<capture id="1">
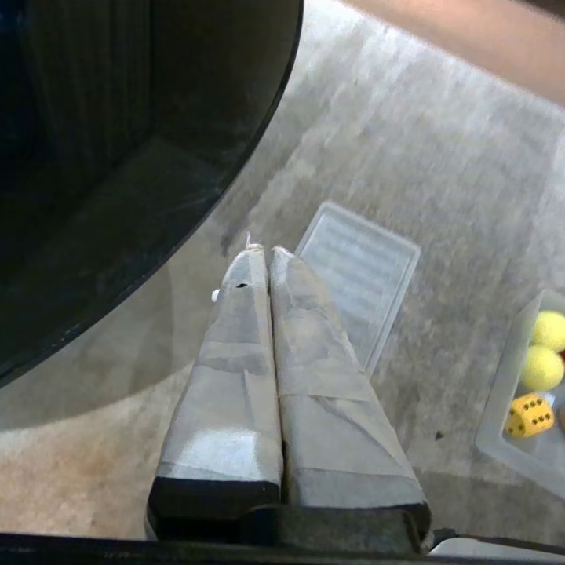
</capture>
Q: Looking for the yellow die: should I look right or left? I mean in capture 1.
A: right
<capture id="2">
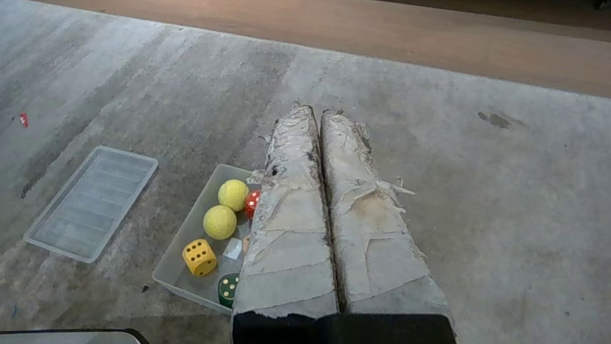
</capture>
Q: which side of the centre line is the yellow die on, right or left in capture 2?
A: left
